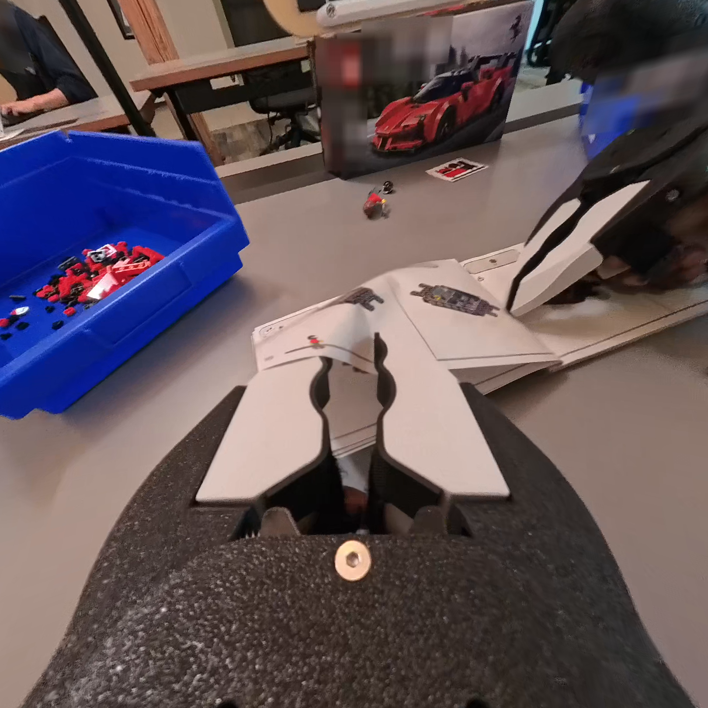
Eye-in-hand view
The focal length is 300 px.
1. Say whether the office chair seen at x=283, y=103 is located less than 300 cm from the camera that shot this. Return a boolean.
true
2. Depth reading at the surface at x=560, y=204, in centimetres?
approx. 21.9 cm
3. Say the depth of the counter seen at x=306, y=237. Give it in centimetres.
approx. 34.0 cm
